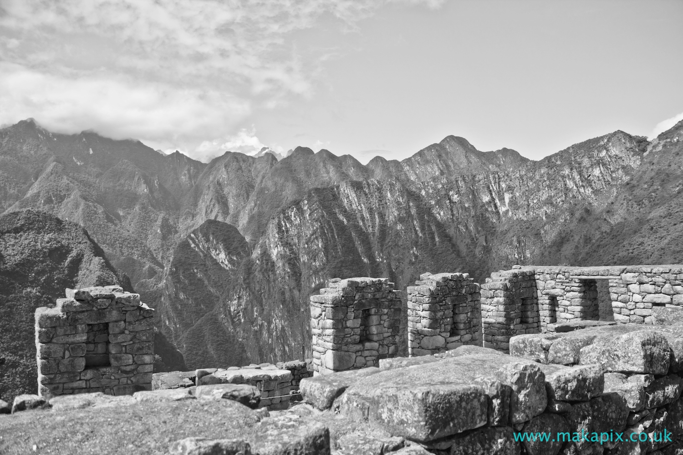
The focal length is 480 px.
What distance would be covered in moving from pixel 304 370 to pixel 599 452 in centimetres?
916

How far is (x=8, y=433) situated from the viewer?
4246 millimetres

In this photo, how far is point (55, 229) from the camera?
5575 centimetres

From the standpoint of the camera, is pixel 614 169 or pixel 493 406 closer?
pixel 493 406

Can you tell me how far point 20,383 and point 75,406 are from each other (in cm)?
2716

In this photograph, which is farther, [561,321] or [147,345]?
[561,321]

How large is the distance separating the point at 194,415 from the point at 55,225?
60.6 meters

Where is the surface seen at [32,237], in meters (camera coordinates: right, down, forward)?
(-32.98, 1.04, 51.62)

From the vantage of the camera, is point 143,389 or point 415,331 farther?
point 415,331

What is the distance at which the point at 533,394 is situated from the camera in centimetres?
491

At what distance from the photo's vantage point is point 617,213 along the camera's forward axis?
64.0 metres

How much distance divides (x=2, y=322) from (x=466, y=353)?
4039 cm

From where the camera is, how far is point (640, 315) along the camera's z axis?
1401 centimetres

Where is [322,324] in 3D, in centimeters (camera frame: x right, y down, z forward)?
(-46, 228, 1141)

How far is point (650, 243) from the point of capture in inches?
1754

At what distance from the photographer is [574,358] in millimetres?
6566

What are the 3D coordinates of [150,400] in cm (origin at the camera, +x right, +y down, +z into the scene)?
(-209, 189, 528)

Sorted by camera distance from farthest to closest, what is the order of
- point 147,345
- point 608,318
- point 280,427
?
1. point 608,318
2. point 147,345
3. point 280,427

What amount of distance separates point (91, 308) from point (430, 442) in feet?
23.9

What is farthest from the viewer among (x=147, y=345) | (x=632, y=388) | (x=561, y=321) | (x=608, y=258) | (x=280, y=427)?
(x=608, y=258)

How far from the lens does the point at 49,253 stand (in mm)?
50250

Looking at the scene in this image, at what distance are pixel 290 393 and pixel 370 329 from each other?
7.81 feet

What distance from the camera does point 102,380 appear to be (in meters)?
9.10
